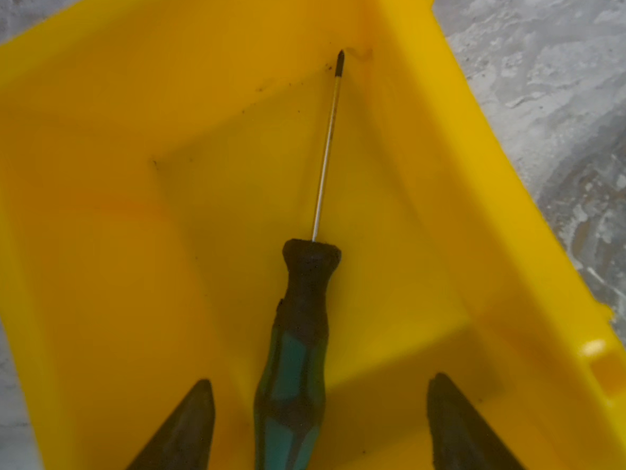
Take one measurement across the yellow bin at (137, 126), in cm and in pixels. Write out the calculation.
Actual size ≈ 12.0 cm
Opposite edges: (32, 422), (504, 156)
Apparent size = √((504 − 32)² + (422 − 156)²) = 542 px
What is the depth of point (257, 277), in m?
0.154
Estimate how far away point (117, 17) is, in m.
0.092
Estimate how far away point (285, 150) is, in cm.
15.8
